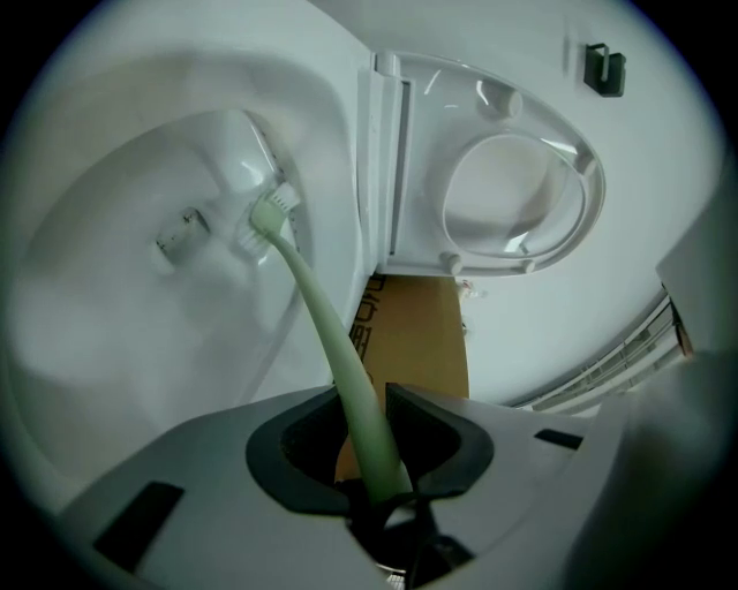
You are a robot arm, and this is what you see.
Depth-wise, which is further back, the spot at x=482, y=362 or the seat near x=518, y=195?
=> spot at x=482, y=362
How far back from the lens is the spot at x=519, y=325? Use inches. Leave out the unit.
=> 32.4
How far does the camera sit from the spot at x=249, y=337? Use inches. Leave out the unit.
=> 9.8
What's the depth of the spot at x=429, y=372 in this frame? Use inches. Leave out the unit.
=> 11.6
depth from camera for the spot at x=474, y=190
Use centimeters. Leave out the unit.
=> 28.9
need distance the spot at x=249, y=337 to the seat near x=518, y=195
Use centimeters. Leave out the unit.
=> 59.2
